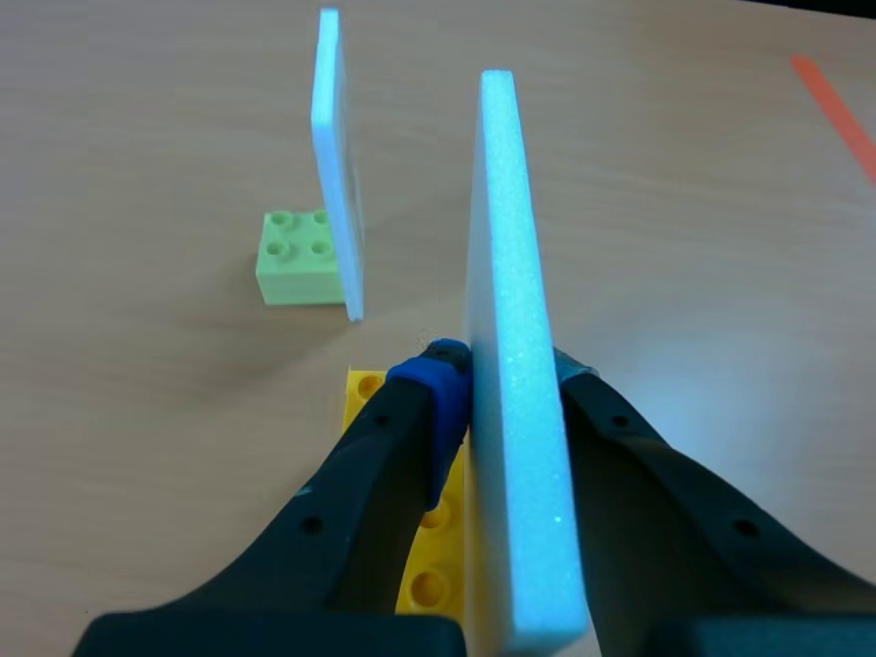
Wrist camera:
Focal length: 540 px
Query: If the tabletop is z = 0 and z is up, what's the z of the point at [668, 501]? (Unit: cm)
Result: 9.9 cm.
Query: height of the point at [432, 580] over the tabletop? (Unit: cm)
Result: 3.7 cm.
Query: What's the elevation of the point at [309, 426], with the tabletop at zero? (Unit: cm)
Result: 0.0 cm.
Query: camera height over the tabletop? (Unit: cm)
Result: 16.6 cm.
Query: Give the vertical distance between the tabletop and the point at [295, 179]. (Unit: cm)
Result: 0.0 cm.
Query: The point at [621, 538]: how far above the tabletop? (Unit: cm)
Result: 8.3 cm.
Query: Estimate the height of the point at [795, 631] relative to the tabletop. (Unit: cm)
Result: 11.8 cm.
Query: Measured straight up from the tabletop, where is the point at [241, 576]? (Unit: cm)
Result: 9.9 cm.
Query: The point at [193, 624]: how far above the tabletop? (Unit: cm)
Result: 11.1 cm.
